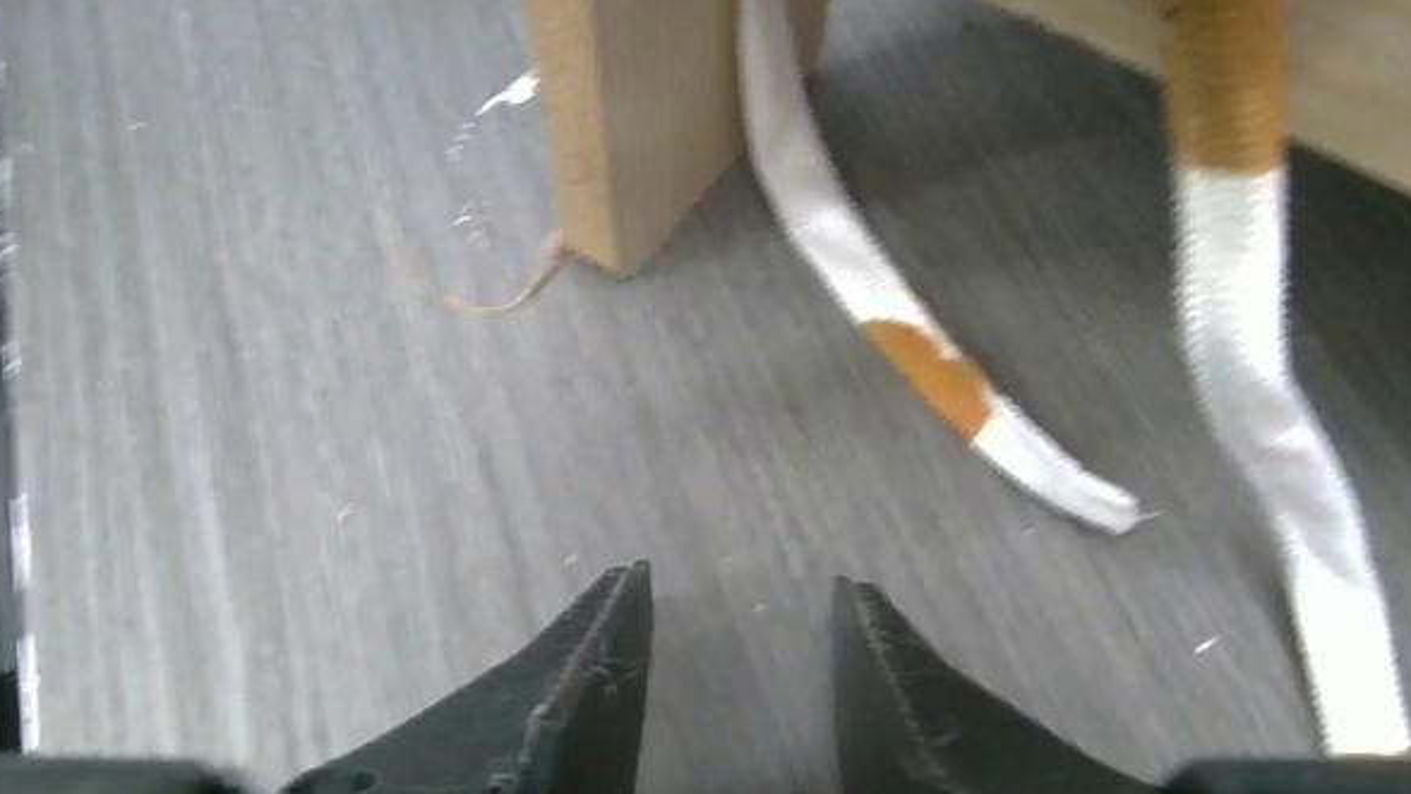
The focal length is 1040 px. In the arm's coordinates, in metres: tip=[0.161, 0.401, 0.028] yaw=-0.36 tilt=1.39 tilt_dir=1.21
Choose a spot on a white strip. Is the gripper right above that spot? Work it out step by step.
White strip: at (1227, 202)
Spot straight below the gripper: (732, 636)
Error right in the picture ≈ 0.049 m
Error up in the picture ≈ 0.020 m
Picture right, in the arm's axes = (cos(yaw), sin(yaw)) = (cos(-0.36), sin(-0.36)) = (0.936, -0.352)
Picture up, in the arm's axes = (-sin(yaw), cos(yaw)) = (0.352, 0.936)
Move = error right * picture right + error up * picture up = 0.049 * (0.936, -0.352) + 0.020 * (0.352, 0.936) = (0.053, 0.001) m
Goal = tip + move = (0.161, 0.401) + (0.053, 0.001) = (0.214, 0.402) m
Length of the move = sqrt(0.053^2 + 0.001^2) = 0.053 m
Lined up (within 0.02 m)? 0.053 >= 0.02, so no
